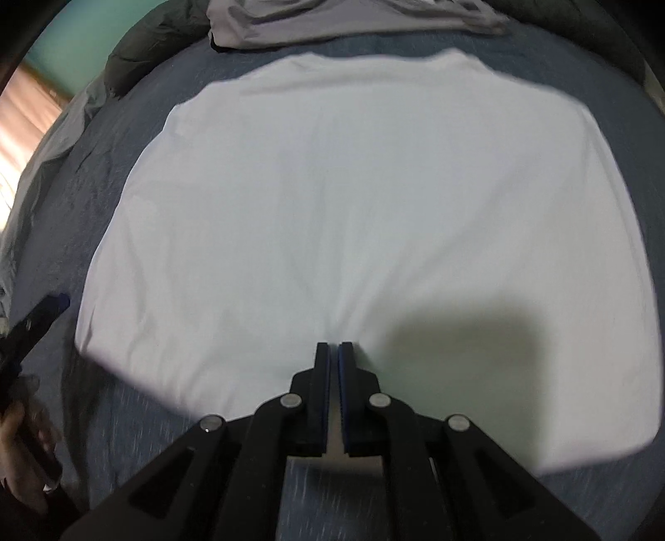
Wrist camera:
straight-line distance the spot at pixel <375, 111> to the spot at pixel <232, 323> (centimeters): 15.1
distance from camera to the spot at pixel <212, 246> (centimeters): 13.0
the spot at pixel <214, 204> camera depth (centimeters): 13.9
